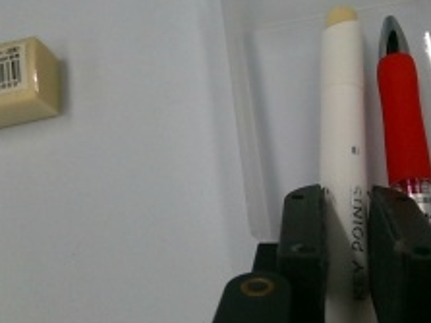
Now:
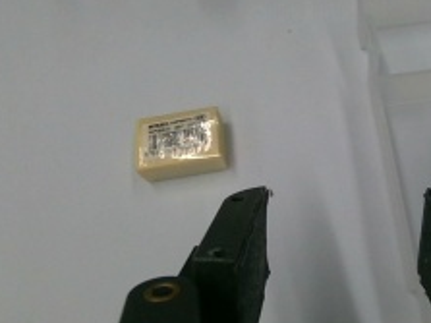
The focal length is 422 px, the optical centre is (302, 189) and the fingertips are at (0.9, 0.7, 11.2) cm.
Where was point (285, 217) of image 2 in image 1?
[126, 167]
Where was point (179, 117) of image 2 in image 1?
out of view
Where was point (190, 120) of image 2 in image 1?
[0, 55]
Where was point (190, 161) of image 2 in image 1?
[1, 105]
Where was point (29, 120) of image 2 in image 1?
out of view
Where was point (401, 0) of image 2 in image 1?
out of view
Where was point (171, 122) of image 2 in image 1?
out of view
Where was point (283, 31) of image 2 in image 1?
out of view
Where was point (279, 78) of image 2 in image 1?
[126, 1]
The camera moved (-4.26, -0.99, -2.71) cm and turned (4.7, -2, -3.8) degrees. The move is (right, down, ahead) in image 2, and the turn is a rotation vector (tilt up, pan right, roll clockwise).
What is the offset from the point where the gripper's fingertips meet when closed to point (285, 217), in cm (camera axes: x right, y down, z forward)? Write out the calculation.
Match in image 1: (126, 167)
Lens distortion: small
Without the rotation = (126, 167) rotated by (-4.7, 2, 3.8) degrees = (144, 191)
Shift in x = 144 - 285 = -141 px
Pixels from centre = 144 - 302 = -158 px
Depth = (focal length × move right - pixels from centre × move ahead) / shift = (422 × (-4.26) - (-158) × (-2.71)) / (-141) = (-1797.72 - 428.18) / (-141) = -2225.9 / (-141) = 15.8 cm
Right of the camera = (x - centre x) × depth / focal length = (285 - 302) × 15.8 / 422 = -0.6 cm
Down from the camera = (y - centre y) × depth / focal length = (217 - 189) × 15.8 / 422 = 1.0 cm
From the fingertips = (right, down, depth) - fingertips = (-0.6, 1.0, 15.8) - (0.9, 0.7, 11.2) = (-1.5, 0.3, 4.6) cm
Is that point where the fingertips would close? no
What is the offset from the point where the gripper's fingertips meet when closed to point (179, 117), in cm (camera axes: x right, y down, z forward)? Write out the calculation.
Match in image 1: out of view, so can't triangulate
Depth by eye ≈ 16.2 cm
Right of the camera = (x - centre x) × depth / focal length = (179 - 302) × 16.2 / 422 = -4.7 cm
Down from the camera = (y - centre y) × depth / focal length = (117 - 189) × 16.2 / 422 = -2.8 cm
From the fingertips = (right, down, depth) - fingertips = (-4.7, -2.8, 16.2) - (0.9, 0.7, 11.2) = (-5.6, -3.5, 5.0) cm
Is that point where the fingertips would close? no
